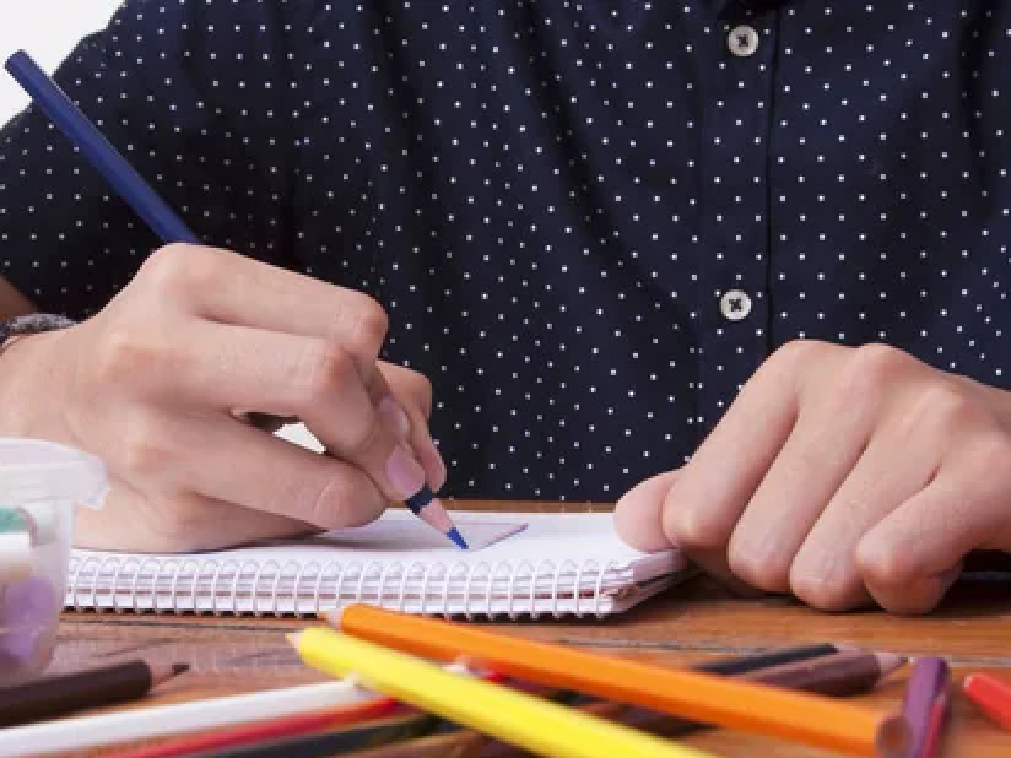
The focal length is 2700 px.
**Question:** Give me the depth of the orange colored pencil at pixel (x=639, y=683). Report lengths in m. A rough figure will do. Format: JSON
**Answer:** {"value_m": 0.57}

